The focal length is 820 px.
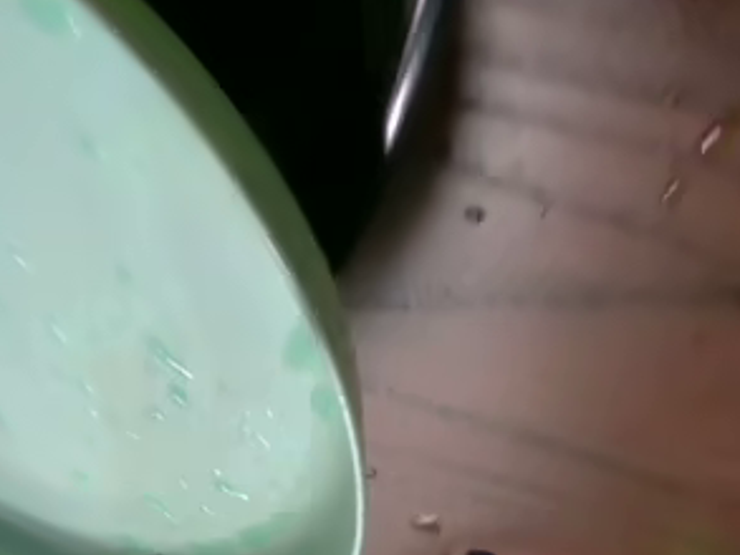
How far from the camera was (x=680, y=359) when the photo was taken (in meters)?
0.151

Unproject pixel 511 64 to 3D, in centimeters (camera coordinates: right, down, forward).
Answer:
(2.0, -3.0, 11.8)

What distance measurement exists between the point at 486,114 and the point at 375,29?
2.2cm

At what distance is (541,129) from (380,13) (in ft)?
0.098

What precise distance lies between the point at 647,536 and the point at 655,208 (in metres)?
0.100

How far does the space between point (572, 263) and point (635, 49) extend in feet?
0.131

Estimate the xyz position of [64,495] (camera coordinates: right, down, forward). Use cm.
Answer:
(-8.0, 5.7, 20.5)

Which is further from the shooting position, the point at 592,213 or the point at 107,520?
the point at 107,520

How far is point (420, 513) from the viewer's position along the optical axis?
21.1 centimetres

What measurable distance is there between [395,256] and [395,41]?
0.044m

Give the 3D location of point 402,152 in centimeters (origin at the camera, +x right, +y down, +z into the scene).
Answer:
(0.5, -2.0, 13.2)

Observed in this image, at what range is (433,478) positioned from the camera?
198mm

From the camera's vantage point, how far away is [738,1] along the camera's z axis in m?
0.106

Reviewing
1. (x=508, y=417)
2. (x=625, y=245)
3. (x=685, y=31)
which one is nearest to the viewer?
(x=685, y=31)

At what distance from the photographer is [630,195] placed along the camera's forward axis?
12.9 centimetres

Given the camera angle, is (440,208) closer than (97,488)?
Yes

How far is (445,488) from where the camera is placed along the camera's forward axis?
0.200 metres

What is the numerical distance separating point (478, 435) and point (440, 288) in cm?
4.5

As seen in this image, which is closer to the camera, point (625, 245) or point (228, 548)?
point (625, 245)

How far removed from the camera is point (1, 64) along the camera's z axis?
0.396ft

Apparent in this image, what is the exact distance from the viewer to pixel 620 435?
0.170 metres

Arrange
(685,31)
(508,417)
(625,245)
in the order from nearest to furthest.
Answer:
(685,31) → (625,245) → (508,417)

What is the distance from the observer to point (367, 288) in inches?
6.13
